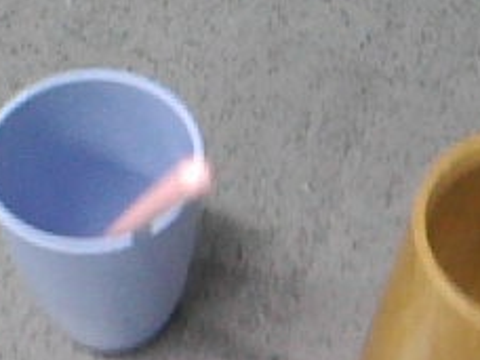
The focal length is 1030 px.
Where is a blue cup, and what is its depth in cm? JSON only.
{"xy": [83, 140], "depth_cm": 39.4}
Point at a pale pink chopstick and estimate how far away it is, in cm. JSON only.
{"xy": [186, 182], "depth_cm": 27.6}
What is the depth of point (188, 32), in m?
0.53
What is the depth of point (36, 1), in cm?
54.3
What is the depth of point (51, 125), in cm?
38.3
